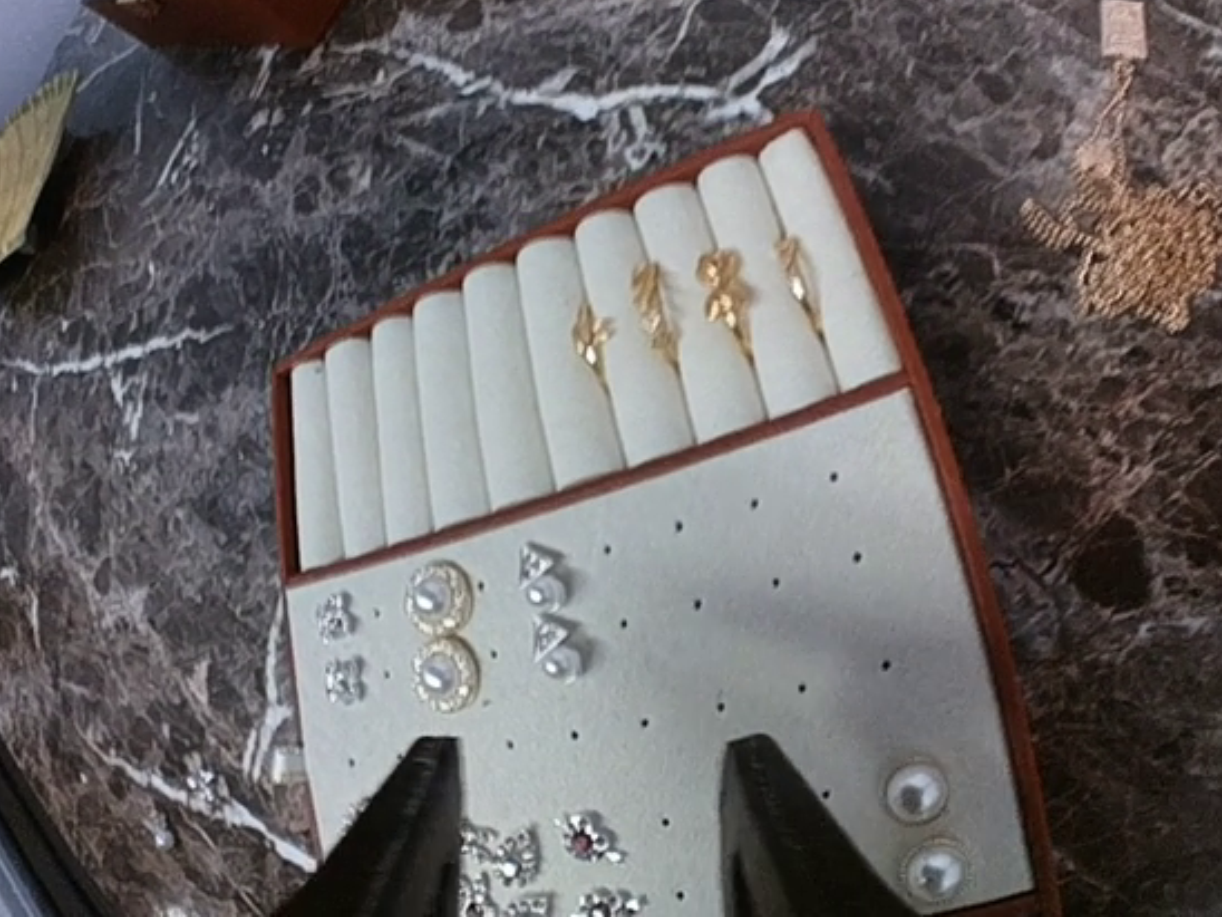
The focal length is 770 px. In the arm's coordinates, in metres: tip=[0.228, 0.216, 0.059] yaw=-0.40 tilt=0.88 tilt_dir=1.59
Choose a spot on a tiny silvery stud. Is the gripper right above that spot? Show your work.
Tiny silvery stud: at (340, 672)
Where the gripper would land: (681, 739)
Gap right in the image ≈ -0.081 m
Gap up in the image ≈ 0.009 m
Image right, in the arm's axes = (cos(yaw), sin(yaw)) = (cos(-0.40), sin(-0.40)) = (0.921, -0.389)
Image up, in the arm's axes = (-sin(yaw), cos(yaw)) = (0.389, 0.921)
Move = gap right × image right + gap up × image up = -0.081 × (0.921, -0.389) + 0.009 × (0.389, 0.921) = (-0.071, 0.040) m
Goal = tip + move = (0.228, 0.216) + (-0.071, 0.040) = (0.157, 0.256) m
Distance to move = √((-0.071)² + 0.040²) = 0.081 m
Lined up (within 0.02 m)? 0.081 ≥ 0.02, so no
